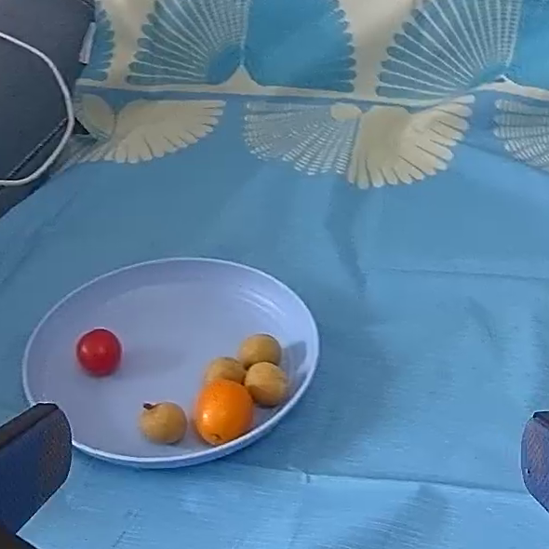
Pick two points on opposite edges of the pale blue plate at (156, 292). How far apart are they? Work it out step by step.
Real span ≈ 19.1 cm
Edge pixels: (22, 363), (317, 363)
Apparent span = 317 - 22 = 295 px
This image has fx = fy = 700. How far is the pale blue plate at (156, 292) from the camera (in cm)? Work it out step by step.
Depth = focal length · real span / apparent span = 700 · 19.1 / 295 = 45.3 cm
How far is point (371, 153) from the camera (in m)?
0.657
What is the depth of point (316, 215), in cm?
58.6
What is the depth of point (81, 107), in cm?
74.8
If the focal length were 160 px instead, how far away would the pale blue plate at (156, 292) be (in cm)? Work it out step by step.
Depth = focal length · real span / apparent span = 160 · 19.1 / 295 = 10.4 cm
